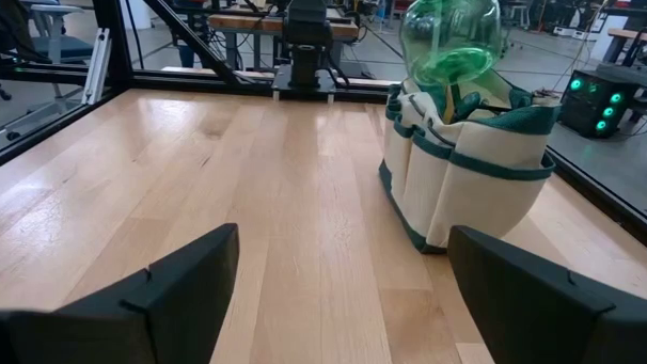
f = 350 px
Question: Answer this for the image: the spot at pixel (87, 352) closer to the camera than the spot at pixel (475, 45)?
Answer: yes

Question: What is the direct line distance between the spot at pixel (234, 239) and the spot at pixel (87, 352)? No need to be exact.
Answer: ~56 mm

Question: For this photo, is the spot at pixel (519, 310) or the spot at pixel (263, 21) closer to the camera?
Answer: the spot at pixel (519, 310)

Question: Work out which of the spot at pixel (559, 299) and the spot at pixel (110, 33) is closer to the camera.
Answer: the spot at pixel (559, 299)

